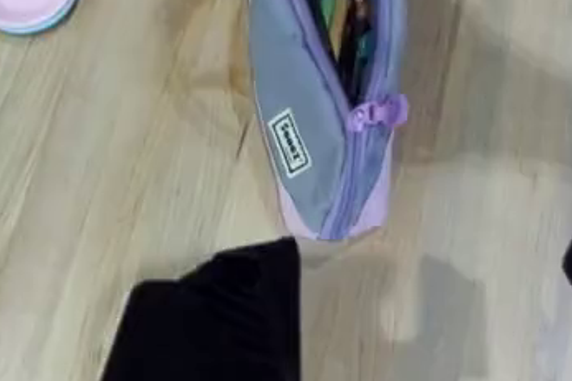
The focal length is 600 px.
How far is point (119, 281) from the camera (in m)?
0.41
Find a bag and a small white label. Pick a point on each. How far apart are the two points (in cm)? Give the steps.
Bag: at (318, 93), depth ≈ 34.6 cm
Small white label: at (289, 142), depth ≈ 36.3 cm
Difference across the image ≈ 3.2 cm
Depth difference = 36.3 - 34.6 = 1.7 cm
Total distance = √(difference across the image² + depth difference²) = √(3.2² + 1.7²) = 3.6 cm
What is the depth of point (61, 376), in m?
0.40
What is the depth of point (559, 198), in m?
0.43
